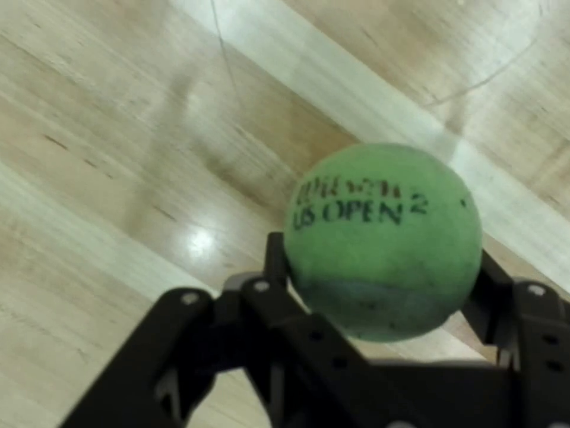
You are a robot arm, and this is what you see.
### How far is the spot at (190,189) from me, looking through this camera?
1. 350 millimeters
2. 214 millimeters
2

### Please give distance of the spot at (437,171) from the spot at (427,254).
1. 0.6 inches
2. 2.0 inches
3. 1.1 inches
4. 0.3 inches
3

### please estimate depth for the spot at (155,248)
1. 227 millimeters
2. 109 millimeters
1

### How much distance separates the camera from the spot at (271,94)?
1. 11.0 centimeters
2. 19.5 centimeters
2

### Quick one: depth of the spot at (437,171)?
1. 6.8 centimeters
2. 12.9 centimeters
2

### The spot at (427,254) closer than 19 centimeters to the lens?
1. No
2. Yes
2

